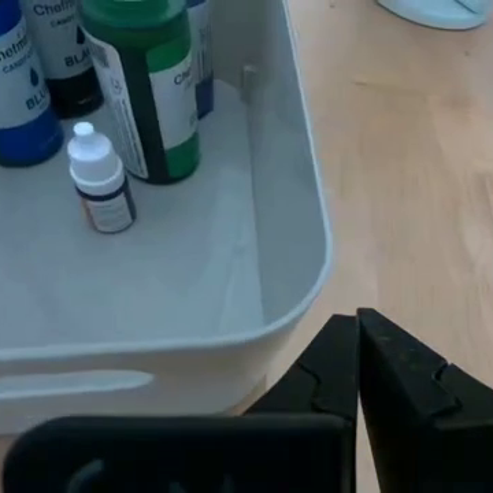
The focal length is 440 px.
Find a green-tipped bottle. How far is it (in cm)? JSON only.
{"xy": [136, 28], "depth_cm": 13.4}
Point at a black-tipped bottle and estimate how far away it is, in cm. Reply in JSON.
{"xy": [84, 96], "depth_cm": 19.6}
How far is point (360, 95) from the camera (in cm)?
26.4
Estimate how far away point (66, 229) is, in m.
0.18
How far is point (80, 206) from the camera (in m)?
0.19
